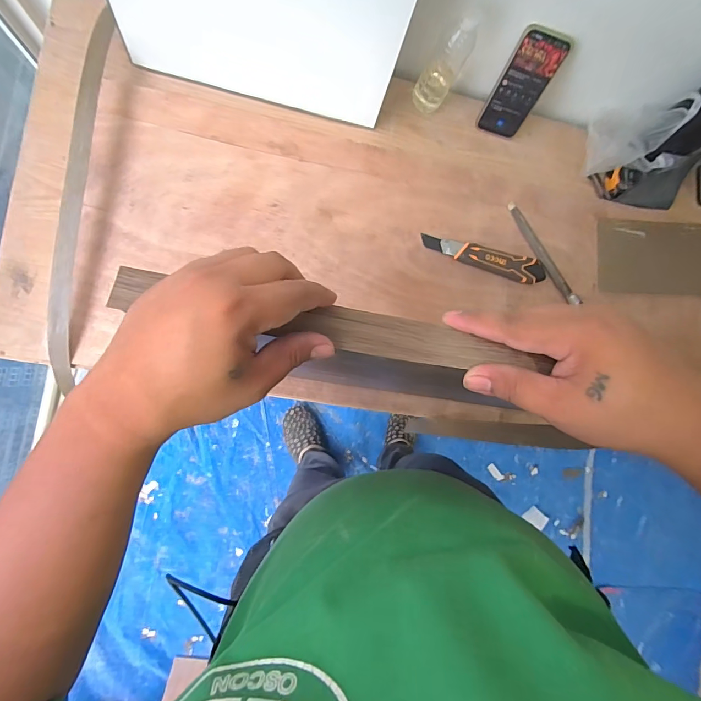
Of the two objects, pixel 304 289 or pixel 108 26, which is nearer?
pixel 304 289

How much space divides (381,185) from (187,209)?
1.072 ft

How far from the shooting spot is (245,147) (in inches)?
25.97

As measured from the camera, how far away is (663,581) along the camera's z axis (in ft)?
4.20

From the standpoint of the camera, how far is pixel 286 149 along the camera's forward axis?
66.8 cm

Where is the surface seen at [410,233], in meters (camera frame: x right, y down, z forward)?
(0.105, -0.205, 0.701)

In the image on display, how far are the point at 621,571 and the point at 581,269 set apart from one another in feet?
4.01

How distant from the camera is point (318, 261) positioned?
0.69 metres

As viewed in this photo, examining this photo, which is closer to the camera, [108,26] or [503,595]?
[503,595]

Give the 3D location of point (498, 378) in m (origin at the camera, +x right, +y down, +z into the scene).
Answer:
(0.094, 0.018, 0.253)

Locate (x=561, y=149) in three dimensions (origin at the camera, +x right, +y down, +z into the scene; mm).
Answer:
(411, -390, 778)

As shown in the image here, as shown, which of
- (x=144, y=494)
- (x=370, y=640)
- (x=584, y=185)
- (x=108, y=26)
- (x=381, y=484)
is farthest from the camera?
(x=144, y=494)

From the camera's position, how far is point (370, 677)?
0.19m

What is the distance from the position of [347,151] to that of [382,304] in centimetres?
27.2

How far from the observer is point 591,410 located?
0.726 feet

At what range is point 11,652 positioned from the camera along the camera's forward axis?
8.81 inches

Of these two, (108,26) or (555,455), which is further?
(555,455)

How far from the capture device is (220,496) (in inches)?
47.68

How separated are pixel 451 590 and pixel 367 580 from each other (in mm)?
48

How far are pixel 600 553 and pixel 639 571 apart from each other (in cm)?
12.1

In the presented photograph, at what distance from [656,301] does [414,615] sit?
2.780 feet

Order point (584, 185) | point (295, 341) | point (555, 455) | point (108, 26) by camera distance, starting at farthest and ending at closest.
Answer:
1. point (555, 455)
2. point (584, 185)
3. point (108, 26)
4. point (295, 341)

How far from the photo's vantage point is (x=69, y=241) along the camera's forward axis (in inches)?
22.81
